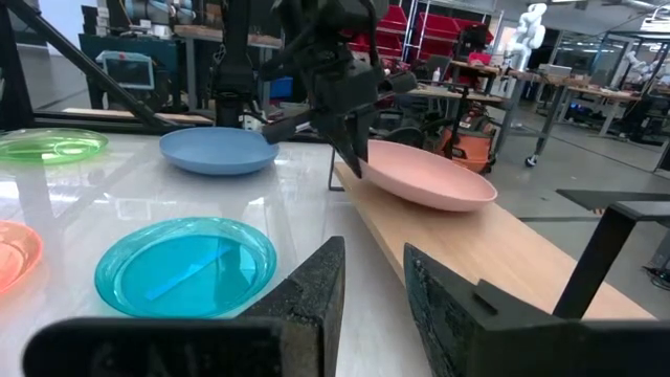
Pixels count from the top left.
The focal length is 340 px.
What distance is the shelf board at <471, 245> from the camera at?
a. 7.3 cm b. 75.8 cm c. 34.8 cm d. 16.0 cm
c.
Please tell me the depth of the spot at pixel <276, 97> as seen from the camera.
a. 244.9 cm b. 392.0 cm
b.
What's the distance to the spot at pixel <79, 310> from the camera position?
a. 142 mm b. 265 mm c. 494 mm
b.
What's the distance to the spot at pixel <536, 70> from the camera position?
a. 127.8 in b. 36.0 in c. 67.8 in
a.
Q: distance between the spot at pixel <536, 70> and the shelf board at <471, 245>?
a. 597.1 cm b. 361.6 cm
b.
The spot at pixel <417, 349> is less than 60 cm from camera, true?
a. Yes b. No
a.
